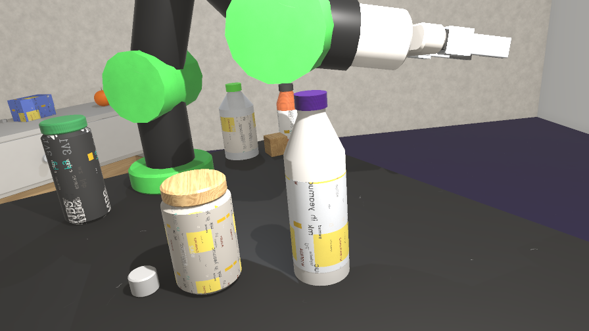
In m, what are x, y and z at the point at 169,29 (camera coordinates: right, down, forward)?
(-0.181, -0.198, 0.590)

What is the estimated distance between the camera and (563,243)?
1.434ft

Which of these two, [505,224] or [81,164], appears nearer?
[505,224]

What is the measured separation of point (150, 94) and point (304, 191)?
0.347 meters

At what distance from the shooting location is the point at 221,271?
394mm

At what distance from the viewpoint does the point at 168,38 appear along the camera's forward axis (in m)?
0.595

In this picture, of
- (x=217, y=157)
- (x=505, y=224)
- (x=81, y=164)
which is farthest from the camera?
(x=217, y=157)

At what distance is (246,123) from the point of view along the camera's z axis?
0.770m

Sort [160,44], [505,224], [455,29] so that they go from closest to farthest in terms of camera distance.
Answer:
[455,29] < [505,224] < [160,44]

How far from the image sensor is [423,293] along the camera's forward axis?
37.8cm

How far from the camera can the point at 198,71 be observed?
0.686 m

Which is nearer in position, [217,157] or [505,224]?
[505,224]

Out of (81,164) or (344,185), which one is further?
(81,164)

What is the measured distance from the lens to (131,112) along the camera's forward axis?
62.3cm

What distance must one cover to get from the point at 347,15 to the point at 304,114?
0.473 feet

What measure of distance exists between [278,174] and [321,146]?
34.7 cm

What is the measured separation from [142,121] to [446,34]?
17.46 inches

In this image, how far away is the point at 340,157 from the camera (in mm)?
367

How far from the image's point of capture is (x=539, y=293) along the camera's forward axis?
0.365 metres

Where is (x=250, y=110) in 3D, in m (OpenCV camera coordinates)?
(-0.083, -0.106, 0.773)

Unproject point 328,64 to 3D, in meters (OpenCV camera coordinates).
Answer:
(0.039, -0.115, 0.462)

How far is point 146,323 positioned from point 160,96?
342 mm

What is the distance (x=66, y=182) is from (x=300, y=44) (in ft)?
1.219
